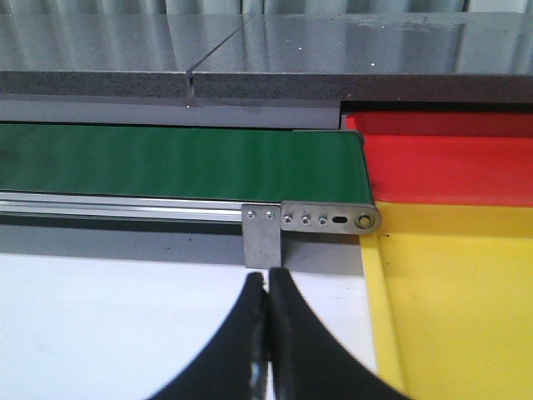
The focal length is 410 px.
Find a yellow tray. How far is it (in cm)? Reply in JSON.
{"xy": [448, 268], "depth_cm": 36.1}
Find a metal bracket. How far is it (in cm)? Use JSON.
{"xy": [261, 229], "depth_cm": 34.9}
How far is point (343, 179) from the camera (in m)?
0.366
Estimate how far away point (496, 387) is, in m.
0.265
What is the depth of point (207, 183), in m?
0.366
